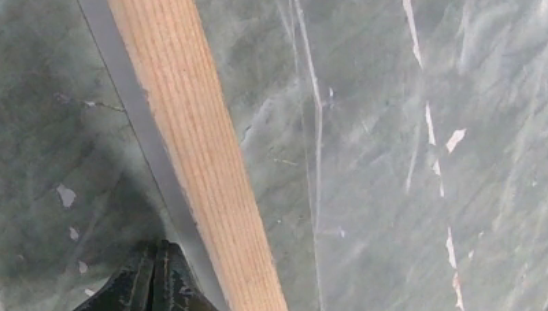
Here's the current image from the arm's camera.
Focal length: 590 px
> the point at (195,102) further from lens than the point at (358,150)
A) No
B) Yes
A
> The point at (228,219) vs the point at (528,243), which is nearer the lens?
A) the point at (228,219)
B) the point at (528,243)
A
> Need to know if the point at (7,285) is further from the camera than the point at (540,34).
A) Yes
B) No
B
> What's the 3D distance the point at (411,199) to the point at (228,219)?
A) 3.8cm
B) 8.0cm
B
